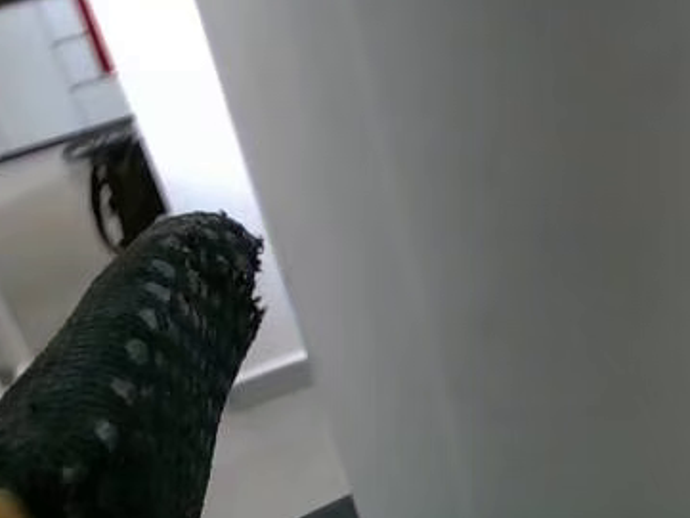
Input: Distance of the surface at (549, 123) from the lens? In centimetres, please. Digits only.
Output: 4.0
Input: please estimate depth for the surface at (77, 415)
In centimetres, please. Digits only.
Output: 6.3
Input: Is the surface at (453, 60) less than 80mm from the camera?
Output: yes
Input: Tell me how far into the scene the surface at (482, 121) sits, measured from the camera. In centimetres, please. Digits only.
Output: 4.1
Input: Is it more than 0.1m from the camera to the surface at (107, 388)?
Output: no
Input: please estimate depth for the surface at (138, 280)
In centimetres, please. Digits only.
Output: 7.8
